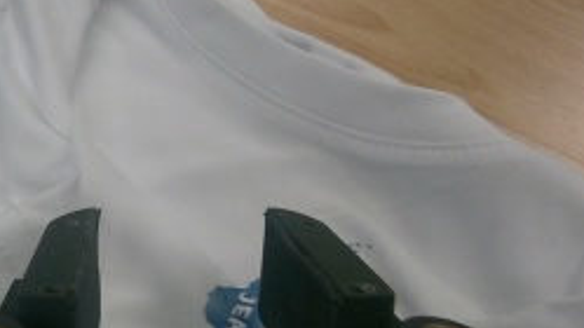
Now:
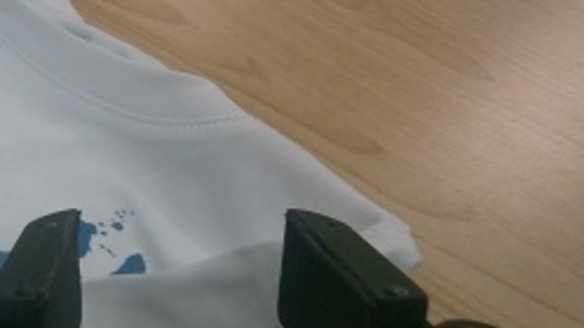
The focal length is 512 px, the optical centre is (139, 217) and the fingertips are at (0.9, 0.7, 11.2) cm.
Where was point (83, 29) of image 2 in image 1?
[296, 37]
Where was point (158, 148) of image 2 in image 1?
[397, 174]
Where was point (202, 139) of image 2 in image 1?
[457, 165]
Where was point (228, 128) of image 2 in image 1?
[491, 154]
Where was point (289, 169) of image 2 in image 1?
[578, 207]
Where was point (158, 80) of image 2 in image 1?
[396, 96]
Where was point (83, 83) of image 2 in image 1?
[298, 97]
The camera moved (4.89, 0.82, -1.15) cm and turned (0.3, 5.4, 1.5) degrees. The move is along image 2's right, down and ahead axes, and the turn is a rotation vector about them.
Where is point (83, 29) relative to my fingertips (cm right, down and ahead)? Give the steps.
Same point in image 1: (296, 37)
Lens distortion: small
With the camera's turn undone = (296, 37) rotated by (-0.3, -5.4, -1.5) degrees = (240, 41)
Disparity in x = 240 - 83 = 157 px
Pixels from centre = 240 - 139 = 101 px
Depth = (focal length * move right - pixels from centre * move ahead) / disparity = (512 * 4.89 - 101 * (-1.15)) / 157 = (2503.68 - (-116.15)) / 157 = 2619.83 / 157 = 16.7 cm
Right of the camera = (x - centre x) * depth / focal length = (83 - 139) * 16.7 / 512 = -1.8 cm
Down from the camera = (y - centre y) * depth / focal length = (29 - 217) * 16.7 / 512 = -6.1 cm
Offset = (right, down, depth) - fingertips = (-1.8, -6.1, 16.7) - (0.9, 0.7, 11.2) = (-2.7, -6.8, 5.5) cm
Is that point where the fingertips would close? no
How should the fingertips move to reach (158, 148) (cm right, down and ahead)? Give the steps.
Same point in image 1: (397, 174)
Lens distortion: small
With the camera's turn undone = (397, 174) rotated by (-0.3, -5.4, -1.5) degrees = (338, 173)
Disparity in x = 338 - 158 = 180 px
Pixels from centre = 338 - 139 = 199 px
Depth = (focal length * move right - pixels from centre * move ahead) / disparity = (512 * 4.89 - 199 * (-1.15)) / 180 = (2503.68 - (-228.85)) / 180 = 2732.53 / 180 = 15.2 cm
Right of the camera = (x - centre x) * depth / focal length = (158 - 139) * 15.2 / 512 = 0.6 cm
Down from the camera = (y - centre y) * depth / focal length = (148 - 217) * 15.2 / 512 = -2.0 cm
Offset = (right, down, depth) - fingertips = (0.6, -2.0, 15.2) - (0.9, 0.7, 11.2) = (-0.3, -2.7, 4.0) cm
Is that point where the fingertips would close? no
